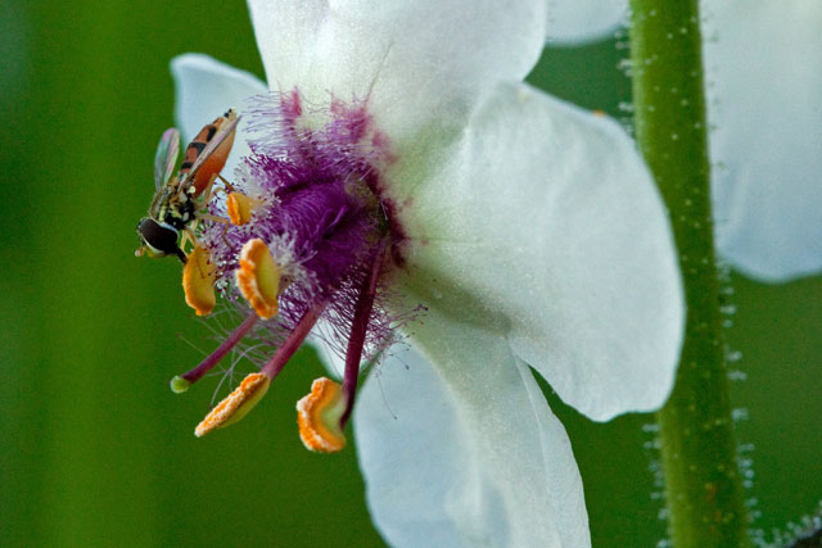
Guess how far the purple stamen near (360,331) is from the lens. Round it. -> 7 cm
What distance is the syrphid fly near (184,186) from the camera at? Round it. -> 6 cm
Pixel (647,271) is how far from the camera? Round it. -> 5 cm
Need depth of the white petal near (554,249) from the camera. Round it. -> 6 cm
